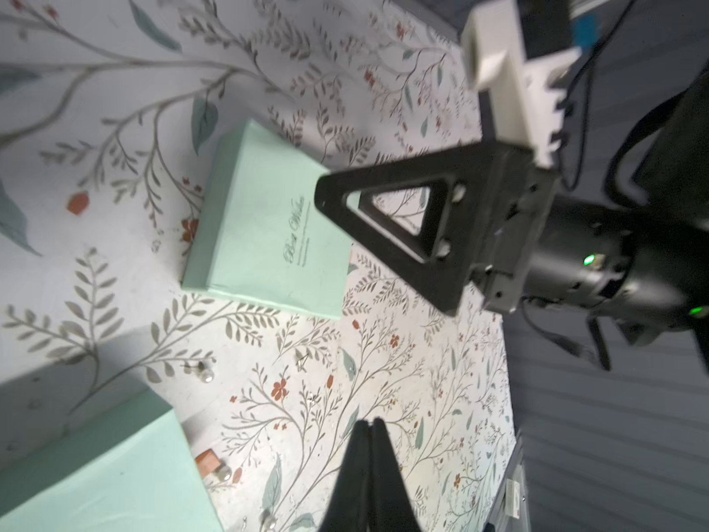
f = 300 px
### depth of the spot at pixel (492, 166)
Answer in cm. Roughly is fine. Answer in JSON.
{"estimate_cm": 10}

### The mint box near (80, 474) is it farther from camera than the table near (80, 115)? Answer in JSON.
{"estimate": false}

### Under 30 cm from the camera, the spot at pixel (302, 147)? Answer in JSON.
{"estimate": true}

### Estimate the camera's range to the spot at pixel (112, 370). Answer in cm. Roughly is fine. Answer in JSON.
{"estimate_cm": 15}

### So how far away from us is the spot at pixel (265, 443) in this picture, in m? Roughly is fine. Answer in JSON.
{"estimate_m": 0.20}

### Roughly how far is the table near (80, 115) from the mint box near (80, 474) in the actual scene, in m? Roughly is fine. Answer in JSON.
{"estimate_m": 0.14}

